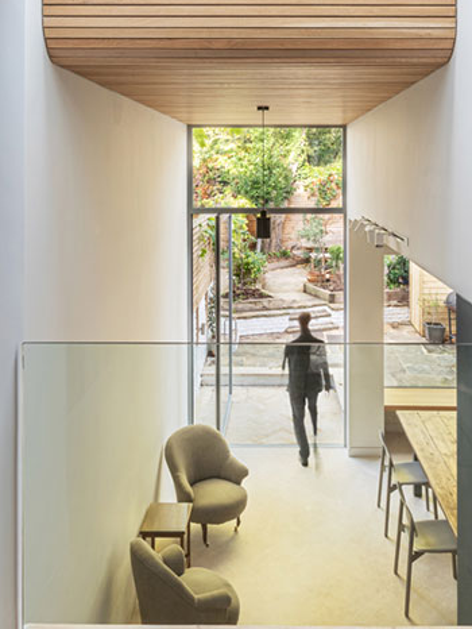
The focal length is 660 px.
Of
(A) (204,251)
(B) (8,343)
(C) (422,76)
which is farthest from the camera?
(A) (204,251)

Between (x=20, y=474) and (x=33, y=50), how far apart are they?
4.95 ft

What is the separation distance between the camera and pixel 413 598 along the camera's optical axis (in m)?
2.28

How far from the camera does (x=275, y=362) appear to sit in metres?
2.33

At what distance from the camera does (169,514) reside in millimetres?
2377

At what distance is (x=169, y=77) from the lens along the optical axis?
3.35 meters

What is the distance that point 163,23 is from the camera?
2.54 metres

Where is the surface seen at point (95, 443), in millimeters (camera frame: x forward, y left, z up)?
(2454, 510, -465)

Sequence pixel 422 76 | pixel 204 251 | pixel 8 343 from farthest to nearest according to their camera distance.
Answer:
pixel 204 251, pixel 422 76, pixel 8 343

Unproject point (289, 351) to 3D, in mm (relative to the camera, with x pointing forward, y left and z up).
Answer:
(2311, -187, -128)

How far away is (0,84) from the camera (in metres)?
2.03

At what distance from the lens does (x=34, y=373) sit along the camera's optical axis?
7.62 ft

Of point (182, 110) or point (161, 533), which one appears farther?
point (182, 110)

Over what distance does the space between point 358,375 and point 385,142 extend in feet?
8.86

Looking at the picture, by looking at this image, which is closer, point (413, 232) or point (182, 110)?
point (413, 232)

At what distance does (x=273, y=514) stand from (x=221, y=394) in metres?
0.45

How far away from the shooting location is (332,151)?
6.88 metres

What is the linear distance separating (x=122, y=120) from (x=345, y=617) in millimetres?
2968

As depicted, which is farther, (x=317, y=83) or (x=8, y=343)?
(x=317, y=83)

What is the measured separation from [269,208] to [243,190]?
13.3 inches

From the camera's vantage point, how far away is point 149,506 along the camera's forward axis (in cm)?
237

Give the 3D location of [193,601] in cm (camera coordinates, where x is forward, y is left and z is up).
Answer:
(232, 14, -97)

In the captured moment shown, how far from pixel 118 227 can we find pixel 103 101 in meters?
0.79
